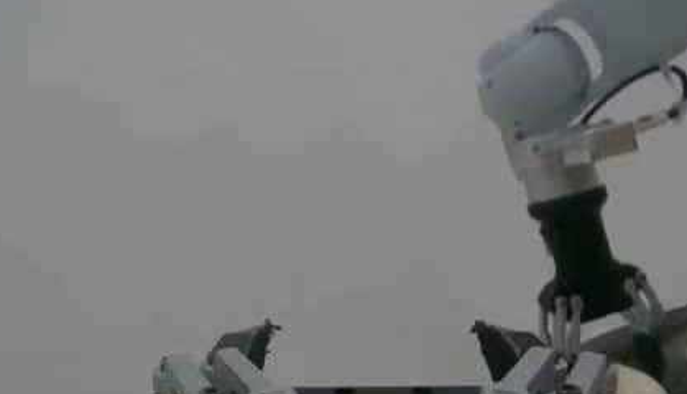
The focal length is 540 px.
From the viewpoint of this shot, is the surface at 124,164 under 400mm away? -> no
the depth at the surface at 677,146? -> Estimated at 853mm.
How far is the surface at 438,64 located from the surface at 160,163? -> I get 410mm.
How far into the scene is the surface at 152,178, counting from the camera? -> Roughly 703mm.
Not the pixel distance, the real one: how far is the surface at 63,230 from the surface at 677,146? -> Somewhere around 912mm.
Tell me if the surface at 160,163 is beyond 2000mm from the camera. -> no
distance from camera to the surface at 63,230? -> About 683mm from the camera.
